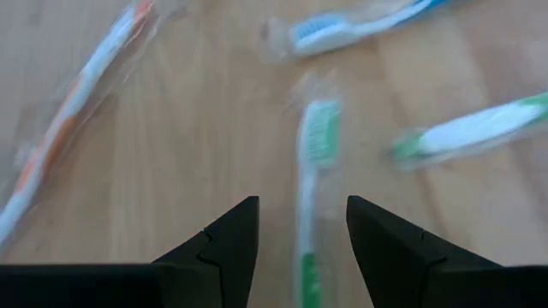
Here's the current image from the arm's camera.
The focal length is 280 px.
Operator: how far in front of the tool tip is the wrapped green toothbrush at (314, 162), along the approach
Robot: roughly 17 mm
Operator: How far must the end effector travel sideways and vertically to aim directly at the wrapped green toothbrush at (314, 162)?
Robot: right: 7 mm, up: 11 mm
